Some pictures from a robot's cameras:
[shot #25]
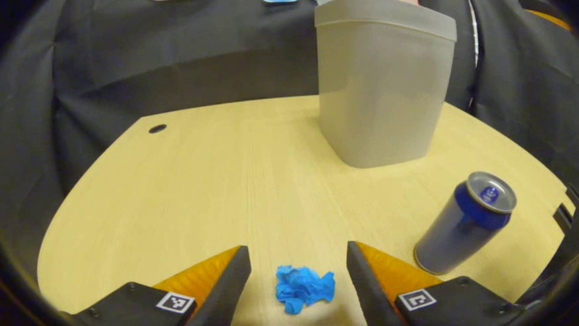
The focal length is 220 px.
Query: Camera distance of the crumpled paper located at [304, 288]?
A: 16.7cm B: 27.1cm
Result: A: 16.7cm
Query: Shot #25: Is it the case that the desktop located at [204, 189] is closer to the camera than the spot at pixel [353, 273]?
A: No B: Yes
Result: A: No
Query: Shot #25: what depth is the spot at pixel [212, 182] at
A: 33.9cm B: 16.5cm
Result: A: 33.9cm
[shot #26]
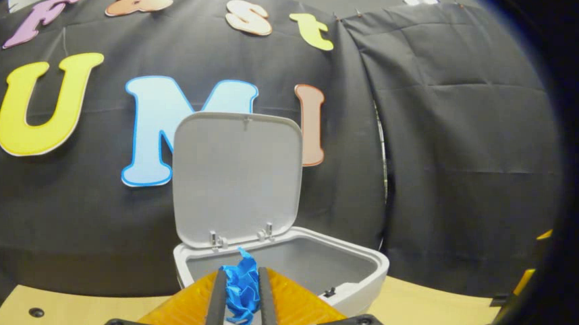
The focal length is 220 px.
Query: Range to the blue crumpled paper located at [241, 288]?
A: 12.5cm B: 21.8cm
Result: A: 12.5cm
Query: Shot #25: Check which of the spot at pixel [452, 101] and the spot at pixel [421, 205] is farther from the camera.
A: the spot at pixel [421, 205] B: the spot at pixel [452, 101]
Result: B: the spot at pixel [452, 101]
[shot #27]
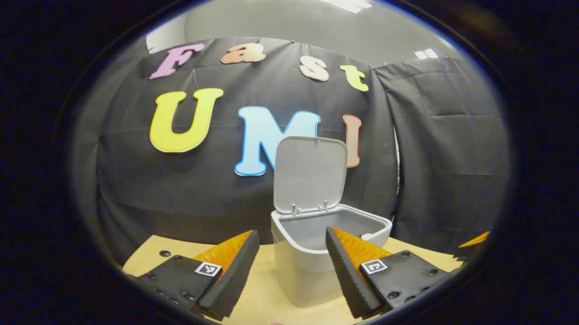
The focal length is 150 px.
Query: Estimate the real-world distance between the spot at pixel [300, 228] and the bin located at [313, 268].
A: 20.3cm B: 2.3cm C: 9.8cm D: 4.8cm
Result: A: 20.3cm
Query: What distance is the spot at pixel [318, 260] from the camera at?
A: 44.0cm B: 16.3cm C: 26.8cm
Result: B: 16.3cm
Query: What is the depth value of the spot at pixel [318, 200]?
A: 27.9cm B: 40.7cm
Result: B: 40.7cm
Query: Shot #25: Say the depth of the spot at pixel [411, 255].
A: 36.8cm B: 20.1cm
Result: B: 20.1cm
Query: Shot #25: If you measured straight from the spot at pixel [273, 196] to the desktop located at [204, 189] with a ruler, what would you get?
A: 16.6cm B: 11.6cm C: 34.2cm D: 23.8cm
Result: B: 11.6cm
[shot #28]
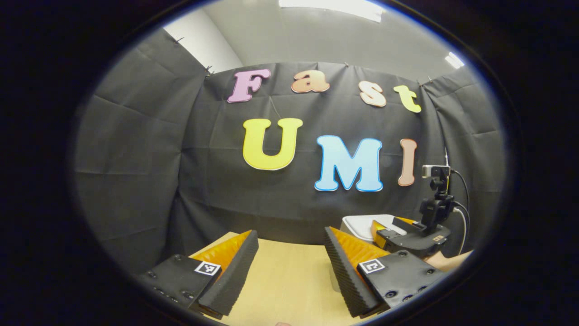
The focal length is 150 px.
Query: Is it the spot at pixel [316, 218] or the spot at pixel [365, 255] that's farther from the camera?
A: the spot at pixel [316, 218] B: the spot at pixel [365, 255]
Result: A: the spot at pixel [316, 218]
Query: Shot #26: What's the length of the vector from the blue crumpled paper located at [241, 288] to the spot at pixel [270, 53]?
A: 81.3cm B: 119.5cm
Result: A: 81.3cm
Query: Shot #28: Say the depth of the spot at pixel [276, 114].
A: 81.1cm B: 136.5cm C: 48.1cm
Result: A: 81.1cm
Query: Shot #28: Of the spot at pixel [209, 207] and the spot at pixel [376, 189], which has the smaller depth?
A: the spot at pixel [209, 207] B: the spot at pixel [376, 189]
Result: B: the spot at pixel [376, 189]
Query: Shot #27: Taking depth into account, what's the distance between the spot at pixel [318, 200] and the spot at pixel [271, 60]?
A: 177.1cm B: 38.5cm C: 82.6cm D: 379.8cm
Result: C: 82.6cm
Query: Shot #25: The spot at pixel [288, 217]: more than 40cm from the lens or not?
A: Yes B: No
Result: B: No
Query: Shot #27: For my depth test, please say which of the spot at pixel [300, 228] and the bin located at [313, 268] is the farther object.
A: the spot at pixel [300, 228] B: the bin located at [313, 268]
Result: A: the spot at pixel [300, 228]
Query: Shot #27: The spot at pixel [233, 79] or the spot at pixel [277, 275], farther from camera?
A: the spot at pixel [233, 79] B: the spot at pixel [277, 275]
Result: A: the spot at pixel [233, 79]
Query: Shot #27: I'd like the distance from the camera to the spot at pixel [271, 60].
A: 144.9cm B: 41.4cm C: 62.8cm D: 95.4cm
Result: C: 62.8cm
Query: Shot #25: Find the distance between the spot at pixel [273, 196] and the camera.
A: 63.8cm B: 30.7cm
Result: B: 30.7cm
